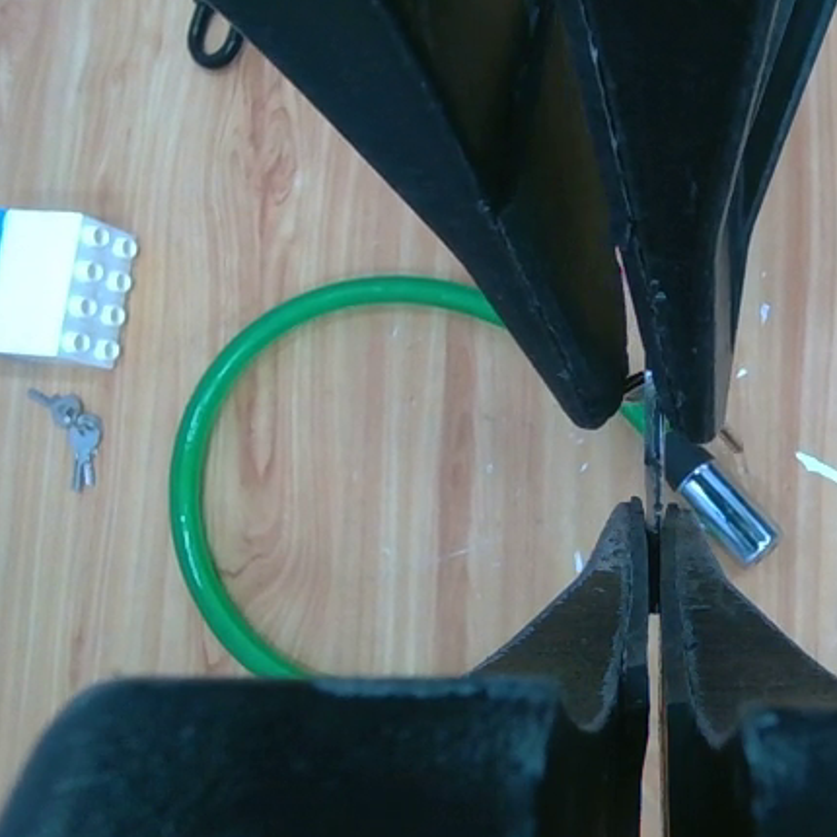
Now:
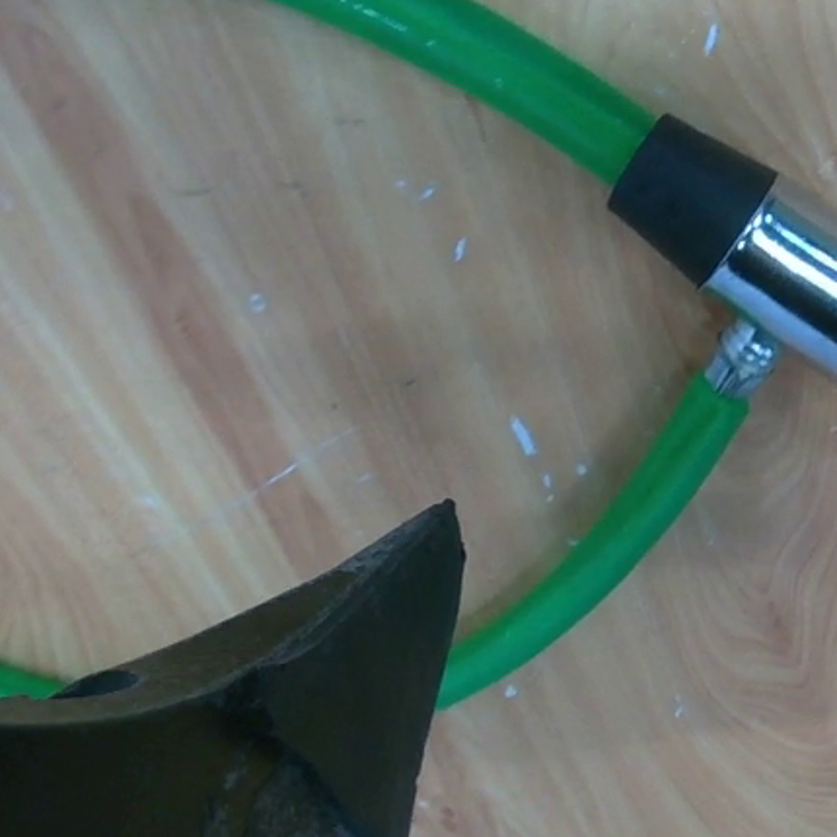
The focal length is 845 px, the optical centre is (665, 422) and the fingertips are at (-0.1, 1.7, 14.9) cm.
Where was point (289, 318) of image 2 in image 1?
[499, 478]
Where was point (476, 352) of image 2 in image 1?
[573, 513]
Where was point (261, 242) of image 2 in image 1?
[505, 444]
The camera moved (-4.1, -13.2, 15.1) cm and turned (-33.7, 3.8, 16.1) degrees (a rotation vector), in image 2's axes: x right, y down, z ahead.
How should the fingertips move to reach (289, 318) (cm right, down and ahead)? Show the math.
Same point in image 1: (499, 478)
Lens distortion: small
With the camera's turn undone = (499, 478) rotated by (33.7, -3.8, -16.1) degrees = (361, 5)
Shift in y = 5 − 318 = -313 px
Pixels from centre = 5 − 422 = -417 px
Depth = (focal length × move down − pixels from centre × move ahead) ÷ shift = (845 × (-13.2) − (-417) × 15.1) ÷ (-313) = (-11154 − (-6296.7)) ÷ (-313) = -4857.3 ÷ (-313) = 15.5 cm
Right of the camera = (x − centre x) × depth ÷ focal length = (289 − 665) × 15.5 ÷ 845 = -6.9 cm
Down from the camera = (y − centre y) × depth ÷ focal length = (318 − 422) × 15.5 ÷ 845 = -1.9 cm
Offset = (right, down, depth) − fingertips = (-6.9, -1.9, 15.5) − (-0.1, 1.7, 14.9) = (-6.8, -3.6, 0.6) cm
Between the fingers? no
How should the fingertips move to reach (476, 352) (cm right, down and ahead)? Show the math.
Same point in image 1: (573, 513)
Lens distortion: small
With the camera's turn undone = (573, 513) rotated by (33.7, -3.8, -16.1) degrees = (457, 23)
Shift in y = 23 − 352 = -329 px
Pixels from centre = 23 − 422 = -399 px
Depth = (focal length × move down − pixels from centre × move ahead) ÷ shift = (845 × (-13.2) − (-399) × 15.1) ÷ (-329) = (-11154 − (-6024.9)) ÷ (-329) = -5129.1 ÷ (-329) = 15.6 cm
Right of the camera = (x − centre x) × depth ÷ focal length = (476 − 665) × 15.6 ÷ 845 = -3.5 cm
Down from the camera = (y − centre y) × depth ÷ focal length = (352 − 422) × 15.6 ÷ 845 = -1.3 cm
Offset = (right, down, depth) − fingertips = (-3.5, -1.3, 15.6) − (-0.1, 1.7, 14.9) = (-3.4, -3.0, 0.7) cm
Between the fingers? no
